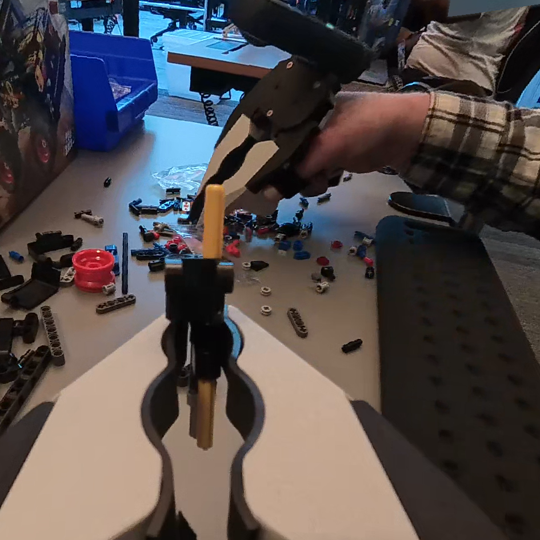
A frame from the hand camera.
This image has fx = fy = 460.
Input: Guess how far the point at (24, 178) is from the lens. [meters]
Output: 0.420 m
Input: What distance is the point at (86, 27) from the camera at (meters)?
Output: 3.776 m
Input: What's the depth to the point at (535, 372) (meters)?
Output: 0.305 m
Input: What is the distance between the camera and the point at (19, 44) (meters)?
Output: 0.402 m
Input: Using depth, how far is the point at (86, 27) from the point at (379, 475) (meters)?
Output: 4.379 m
